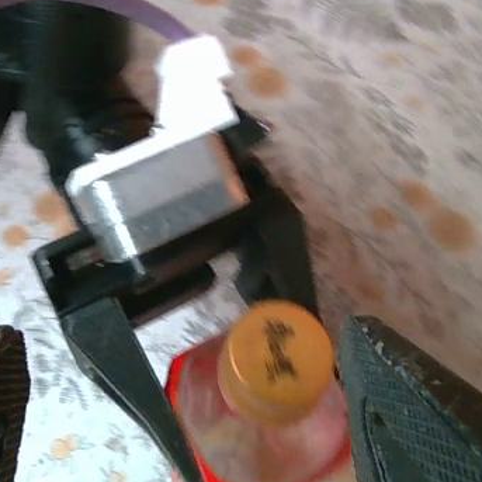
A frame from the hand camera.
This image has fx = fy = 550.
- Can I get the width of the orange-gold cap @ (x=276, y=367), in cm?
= 2.8
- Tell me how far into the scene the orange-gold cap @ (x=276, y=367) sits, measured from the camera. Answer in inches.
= 5.6
